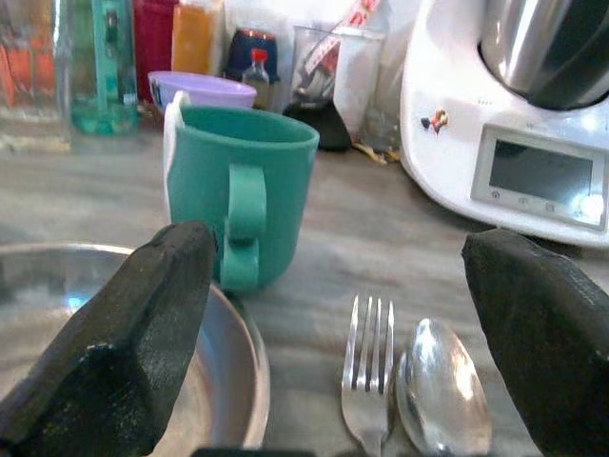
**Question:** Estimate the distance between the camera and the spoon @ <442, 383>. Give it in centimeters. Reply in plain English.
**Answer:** I'd estimate 17.1cm.

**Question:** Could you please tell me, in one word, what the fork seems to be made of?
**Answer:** Metal

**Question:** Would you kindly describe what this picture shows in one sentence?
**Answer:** Two dark gripper fingers reach over a grey wood-look surface holding a green mug, a shiny round bowl or pan, and some cutlery, with a white appliance with a screen and various containers behind them.

